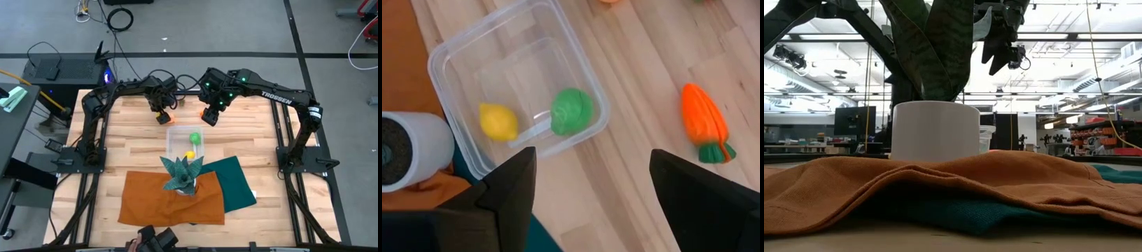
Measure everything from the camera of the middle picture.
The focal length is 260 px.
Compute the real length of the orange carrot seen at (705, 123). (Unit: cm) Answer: My estimate is 9.3 cm.
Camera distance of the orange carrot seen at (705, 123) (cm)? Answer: Depth: 27.1 cm.
